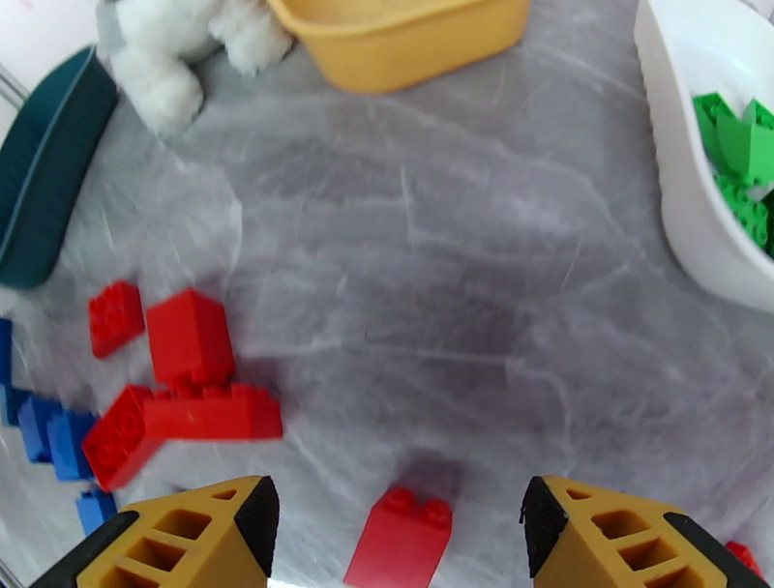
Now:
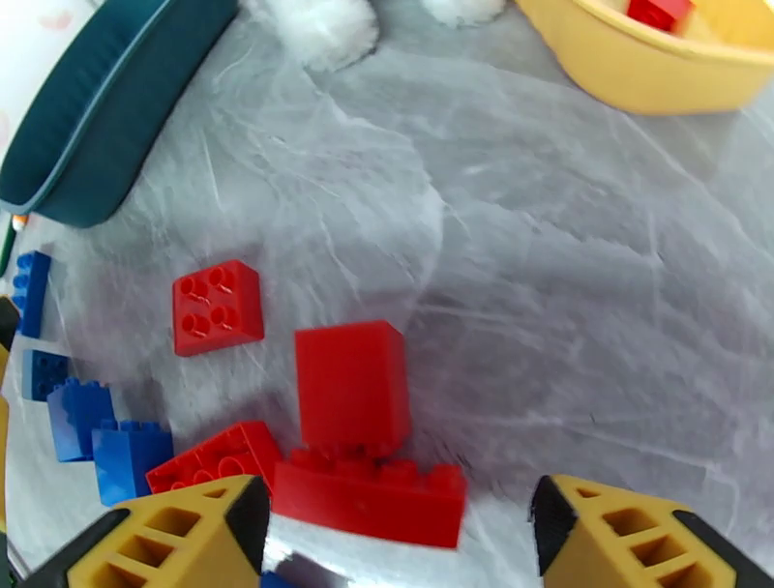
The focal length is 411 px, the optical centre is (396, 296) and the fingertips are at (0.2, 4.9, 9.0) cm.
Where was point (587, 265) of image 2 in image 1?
[345, 221]
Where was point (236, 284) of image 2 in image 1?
[121, 295]
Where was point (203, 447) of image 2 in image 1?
[110, 411]
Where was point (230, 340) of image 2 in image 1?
[125, 337]
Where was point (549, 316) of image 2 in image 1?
[318, 265]
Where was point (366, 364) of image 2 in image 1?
[181, 319]
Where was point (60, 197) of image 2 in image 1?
[10, 269]
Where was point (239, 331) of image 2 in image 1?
[125, 326]
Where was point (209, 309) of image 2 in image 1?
[107, 317]
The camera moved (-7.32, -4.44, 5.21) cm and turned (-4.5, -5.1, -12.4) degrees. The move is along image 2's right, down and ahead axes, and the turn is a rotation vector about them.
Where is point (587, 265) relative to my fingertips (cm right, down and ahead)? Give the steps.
In image 1: (345, 221)
Lens distortion: too large to triangulate
Estimated depth ≈ 15.0 cm
Right of the camera ≈ 7.6 cm
Down from the camera ≈ -1.2 cm
From the fingertips = (right, down, depth) - fingertips = (7.6, -1.2, 15.0) - (0.2, 4.9, 9.0) = (7.4, -6.1, 6.0) cm
Would closing now pinch that exact spot? no
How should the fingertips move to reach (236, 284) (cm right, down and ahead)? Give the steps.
In image 1: (121, 295)
Lens distortion: too large to triangulate
Estimated depth ≈ 15.6 cm
Right of the camera ≈ -6.4 cm
Down from the camera ≈ -0.5 cm
From the fingertips = (right, down, depth) - fingertips = (-6.4, -0.5, 15.6) - (0.2, 4.9, 9.0) = (-6.6, -5.4, 6.6) cm
Would closing now pinch that exact spot? no
